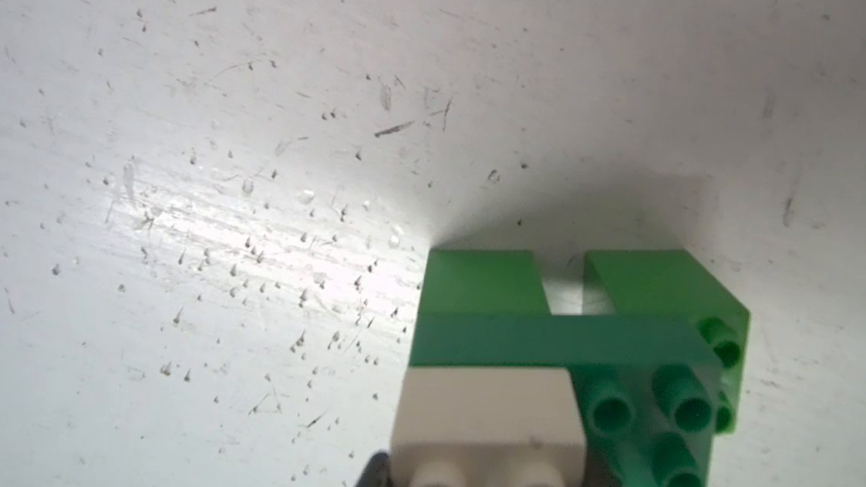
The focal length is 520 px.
(1) If you removed whichever of the green lego assembly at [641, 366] or the white lego brick at [487, 427] is further right in the image, which would remain?
Solution: The white lego brick
(2) To wedge a folded napkin into the gap between the white lego brick at [487, 427] and the green lego assembly, which side of the green lego assembly should it go against, from the camera's view: right or left?
Solution: Left
